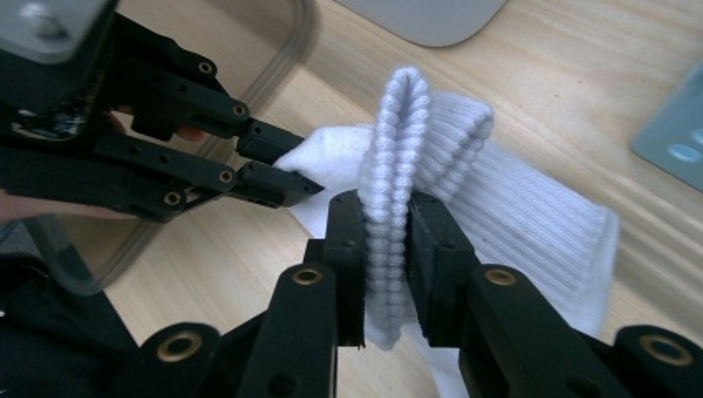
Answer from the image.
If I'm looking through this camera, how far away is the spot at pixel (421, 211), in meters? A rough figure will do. The camera is 0.09 m from the spot at pixel (421, 211).
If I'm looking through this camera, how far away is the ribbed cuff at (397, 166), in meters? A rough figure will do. The camera is 0.10 m from the ribbed cuff at (397, 166).
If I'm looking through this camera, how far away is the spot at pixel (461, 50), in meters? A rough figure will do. The camera is 0.18 m from the spot at pixel (461, 50).
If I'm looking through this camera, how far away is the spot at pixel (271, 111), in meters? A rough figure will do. The camera is 0.21 m from the spot at pixel (271, 111).
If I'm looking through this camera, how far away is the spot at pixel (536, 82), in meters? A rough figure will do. The camera is 0.17 m from the spot at pixel (536, 82).
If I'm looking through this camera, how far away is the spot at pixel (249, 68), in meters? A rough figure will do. The camera is 0.22 m from the spot at pixel (249, 68).
